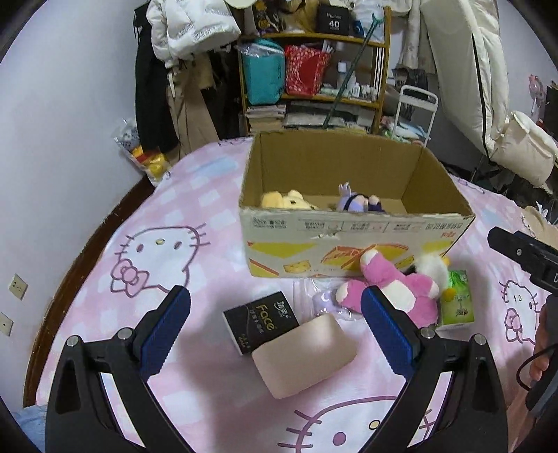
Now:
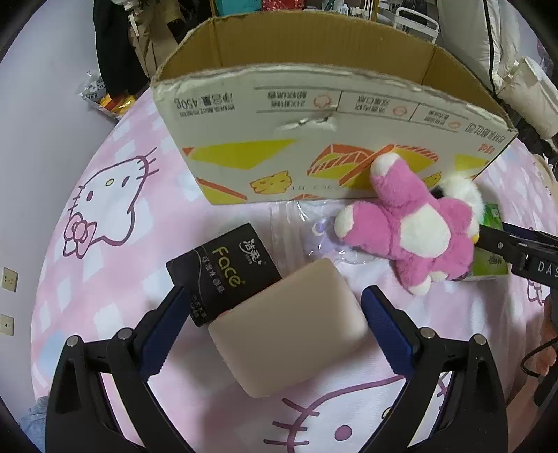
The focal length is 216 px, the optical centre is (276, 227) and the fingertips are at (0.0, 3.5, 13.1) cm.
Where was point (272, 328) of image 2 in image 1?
[296, 351]
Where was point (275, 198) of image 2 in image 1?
[297, 276]
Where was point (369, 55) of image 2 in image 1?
[371, 160]
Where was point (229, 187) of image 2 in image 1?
[269, 267]
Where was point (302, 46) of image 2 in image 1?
[322, 156]
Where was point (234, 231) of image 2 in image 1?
[271, 295]
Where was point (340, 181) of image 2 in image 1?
[341, 266]
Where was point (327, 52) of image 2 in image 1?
[340, 158]
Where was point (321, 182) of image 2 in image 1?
[329, 267]
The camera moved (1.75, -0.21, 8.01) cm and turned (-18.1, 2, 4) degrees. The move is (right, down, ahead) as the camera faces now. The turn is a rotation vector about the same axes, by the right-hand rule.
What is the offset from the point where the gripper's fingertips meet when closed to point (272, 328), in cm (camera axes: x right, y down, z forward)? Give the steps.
Same point in image 1: (296, 351)
Lens distortion: too large to triangulate
Estimated depth ≈ 9.5 cm
Right of the camera ≈ -0.2 cm
Down from the camera ≈ 4.8 cm
From the fingertips = (right, down, depth) - fingertips = (-0.2, 4.8, 9.5) - (0.0, 3.5, 13.1) = (-0.2, 1.3, -3.6) cm
Is that point where the fingertips would close? maybe
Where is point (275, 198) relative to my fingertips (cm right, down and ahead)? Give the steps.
Same point in image 1: (297, 276)
Lens distortion: too large to triangulate
Estimated depth ≈ 16.0 cm
Right of the camera = (x - centre x) × depth / focal length = (275 - 276) × 16.0 / 216 = -0.1 cm
Down from the camera = (y - centre y) × depth / focal length = (198 - 227) × 16.0 / 216 = -2.1 cm
From the fingertips = (right, down, depth) - fingertips = (-0.1, -2.1, 16.0) - (0.0, 3.5, 13.1) = (-0.1, -5.6, 2.9) cm
Is that point where the fingertips would close? no
